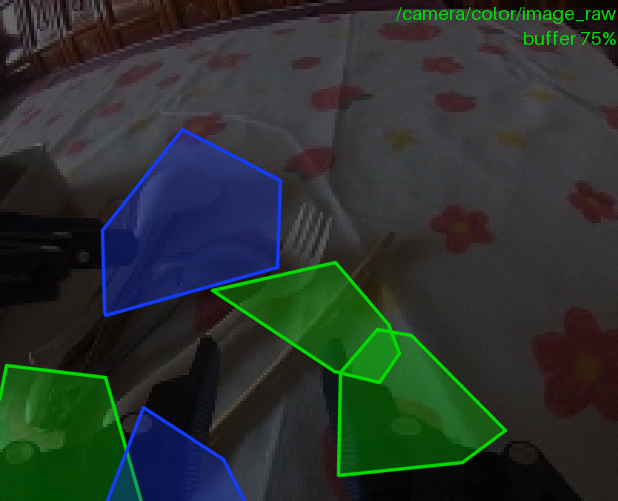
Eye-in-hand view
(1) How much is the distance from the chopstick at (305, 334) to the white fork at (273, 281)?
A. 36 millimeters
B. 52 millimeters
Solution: A
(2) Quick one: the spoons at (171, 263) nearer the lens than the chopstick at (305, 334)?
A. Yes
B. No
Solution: B
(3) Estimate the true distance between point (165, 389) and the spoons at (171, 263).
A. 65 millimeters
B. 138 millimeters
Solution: B
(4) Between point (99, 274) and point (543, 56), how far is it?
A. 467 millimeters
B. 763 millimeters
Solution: A
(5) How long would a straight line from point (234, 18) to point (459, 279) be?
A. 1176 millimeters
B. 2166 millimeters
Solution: A
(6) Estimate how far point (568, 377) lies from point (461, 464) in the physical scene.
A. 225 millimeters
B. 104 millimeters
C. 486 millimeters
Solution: B
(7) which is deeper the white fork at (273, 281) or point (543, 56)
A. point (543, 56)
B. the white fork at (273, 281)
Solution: A
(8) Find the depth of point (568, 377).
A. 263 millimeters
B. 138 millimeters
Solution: B
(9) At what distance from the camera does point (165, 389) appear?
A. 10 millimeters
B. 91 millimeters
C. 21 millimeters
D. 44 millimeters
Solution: B
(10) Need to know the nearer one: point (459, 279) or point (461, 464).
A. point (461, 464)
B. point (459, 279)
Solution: A
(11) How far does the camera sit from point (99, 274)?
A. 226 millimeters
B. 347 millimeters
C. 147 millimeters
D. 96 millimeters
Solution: A
